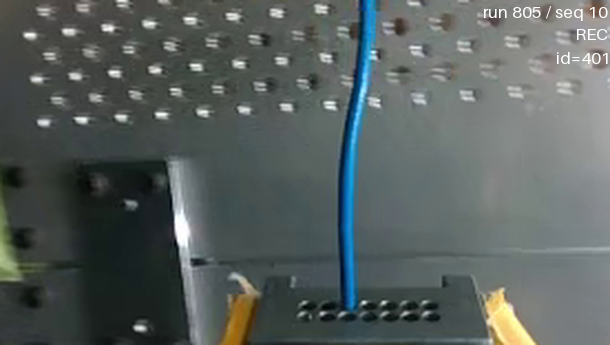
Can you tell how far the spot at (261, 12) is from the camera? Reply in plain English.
From the lens, the spot at (261, 12) is about 30.0 centimeters away.

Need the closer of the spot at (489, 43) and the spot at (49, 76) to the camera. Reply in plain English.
Of the spot at (49, 76) and the spot at (489, 43), the one nearer the lens is the spot at (489, 43).

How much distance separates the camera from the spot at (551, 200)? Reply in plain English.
The spot at (551, 200) sits 27.7 centimeters from the camera.

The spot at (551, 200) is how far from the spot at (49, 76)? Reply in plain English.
As the crow flies, the spot at (49, 76) to the spot at (551, 200) is 23.6 centimeters.

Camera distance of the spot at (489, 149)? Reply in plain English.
The z-distance from the camera to the spot at (489, 149) is 28.2 centimeters.

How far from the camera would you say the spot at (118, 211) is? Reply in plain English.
Looking through the camera, the spot at (118, 211) is about 32.2 centimeters away.

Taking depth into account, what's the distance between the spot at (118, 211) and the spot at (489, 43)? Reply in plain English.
Taking depth into account, the spot at (118, 211) and the spot at (489, 43) are 18.5 centimeters apart.

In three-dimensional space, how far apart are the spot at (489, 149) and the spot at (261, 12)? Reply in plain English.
The distance of the spot at (489, 149) from the spot at (261, 12) is about 11.6 centimeters.

